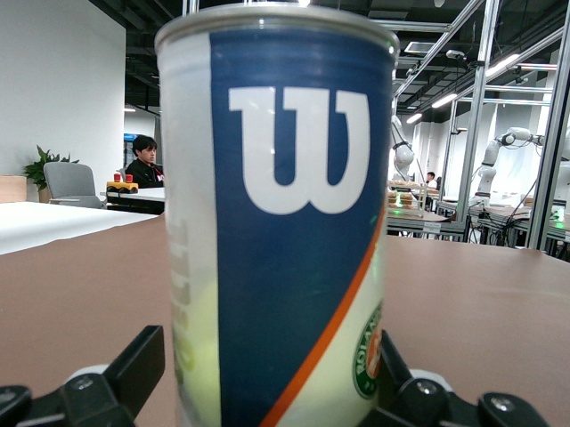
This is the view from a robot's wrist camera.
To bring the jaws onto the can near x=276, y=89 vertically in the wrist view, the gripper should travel 99 millimeters up.
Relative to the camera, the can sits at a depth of 81 millimeters.
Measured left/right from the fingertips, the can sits 8 millimeters right.
